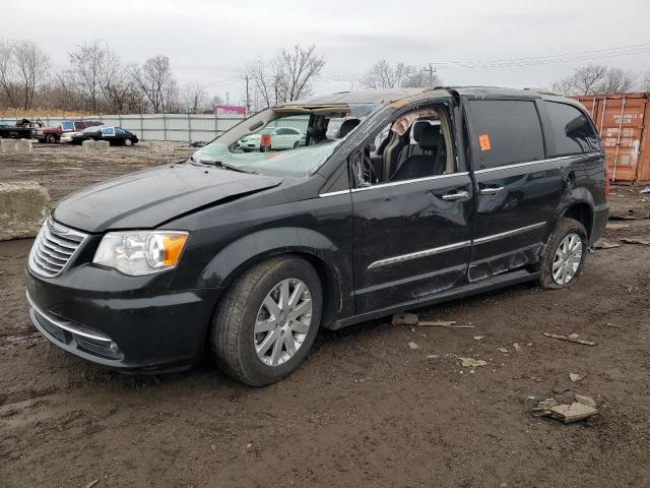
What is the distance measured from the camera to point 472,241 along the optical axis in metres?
4.11

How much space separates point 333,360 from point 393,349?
459 mm

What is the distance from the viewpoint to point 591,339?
408 cm

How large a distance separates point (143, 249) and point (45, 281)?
63 centimetres

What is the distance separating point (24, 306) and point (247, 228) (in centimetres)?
253

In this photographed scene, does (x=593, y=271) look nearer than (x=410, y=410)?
No

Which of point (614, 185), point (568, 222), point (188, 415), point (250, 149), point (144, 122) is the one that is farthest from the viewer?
point (144, 122)

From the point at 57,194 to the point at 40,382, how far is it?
8512mm

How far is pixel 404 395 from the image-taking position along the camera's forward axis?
10.4 feet

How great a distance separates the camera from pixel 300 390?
320 cm

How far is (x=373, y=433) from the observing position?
9.11 ft

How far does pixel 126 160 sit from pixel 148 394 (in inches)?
870

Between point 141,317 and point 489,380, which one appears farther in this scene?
point 489,380

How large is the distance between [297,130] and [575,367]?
262cm

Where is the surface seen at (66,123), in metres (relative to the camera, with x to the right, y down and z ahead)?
(-18.43, -8.58, 38.62)

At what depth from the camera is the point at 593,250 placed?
6.92m

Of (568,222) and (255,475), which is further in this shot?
(568,222)

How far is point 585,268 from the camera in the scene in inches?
237

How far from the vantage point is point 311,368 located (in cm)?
348

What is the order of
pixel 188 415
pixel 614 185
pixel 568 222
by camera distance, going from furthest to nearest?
pixel 614 185
pixel 568 222
pixel 188 415

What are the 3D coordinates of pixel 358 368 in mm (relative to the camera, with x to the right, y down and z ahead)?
(212, 801, 3486)

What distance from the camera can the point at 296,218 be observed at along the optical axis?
3.16 metres

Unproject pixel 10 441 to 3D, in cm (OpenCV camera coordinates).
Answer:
(-153, 96, 264)
